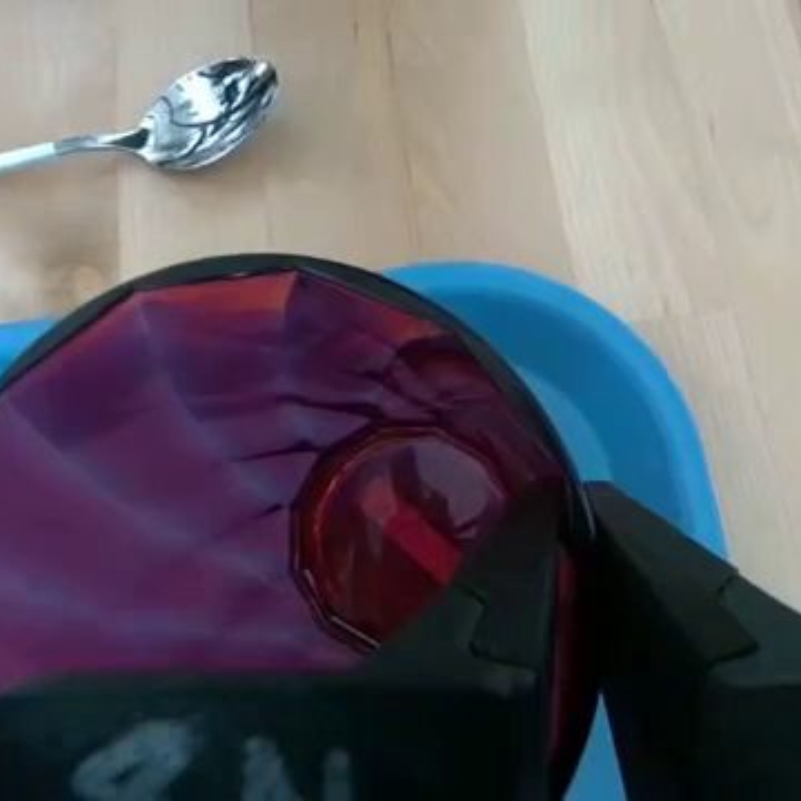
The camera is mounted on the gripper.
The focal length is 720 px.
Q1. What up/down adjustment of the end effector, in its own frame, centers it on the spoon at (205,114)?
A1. up: 61 mm

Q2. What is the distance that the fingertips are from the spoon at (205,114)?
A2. roughly 181 mm

